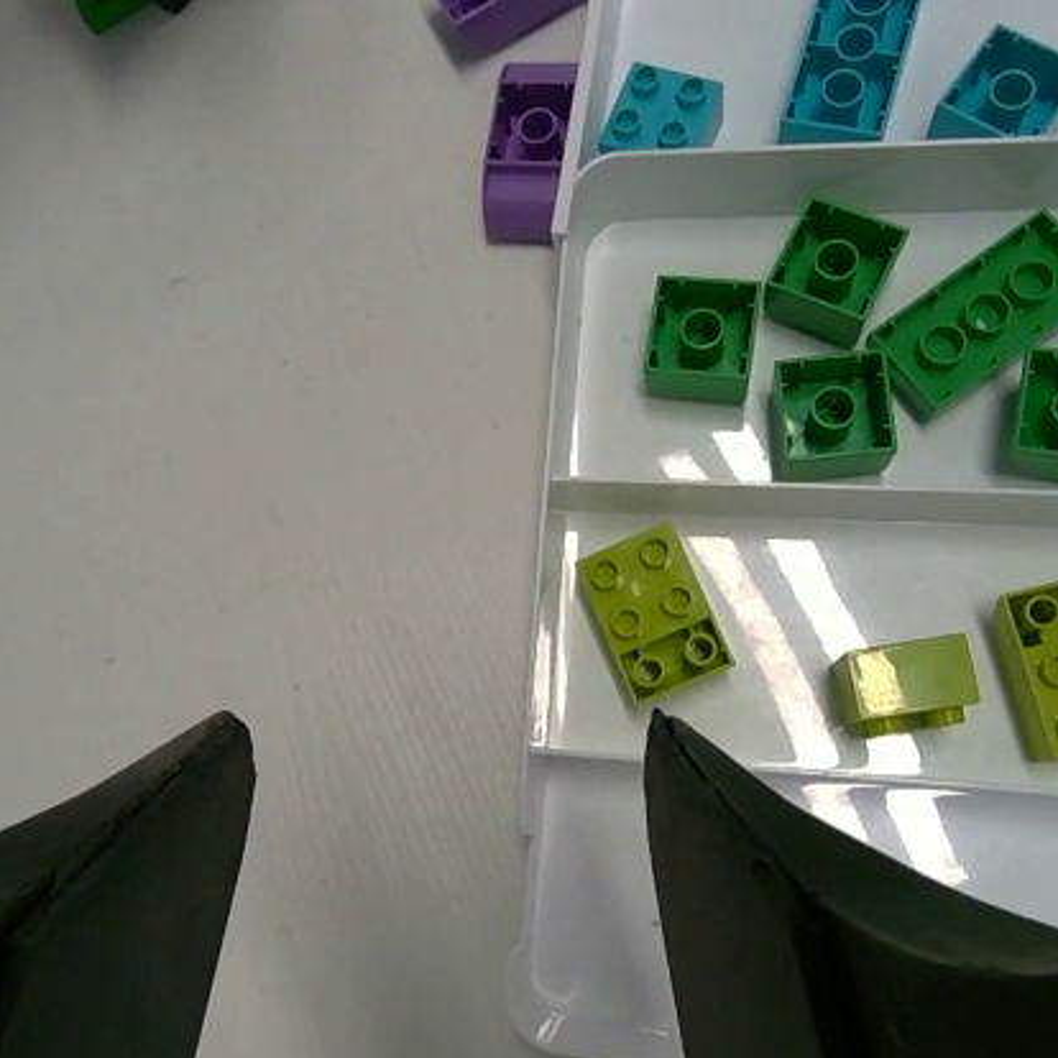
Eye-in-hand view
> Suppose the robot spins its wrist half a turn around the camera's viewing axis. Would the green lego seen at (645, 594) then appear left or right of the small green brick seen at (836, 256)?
right
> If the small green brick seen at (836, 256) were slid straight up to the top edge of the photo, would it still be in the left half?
no
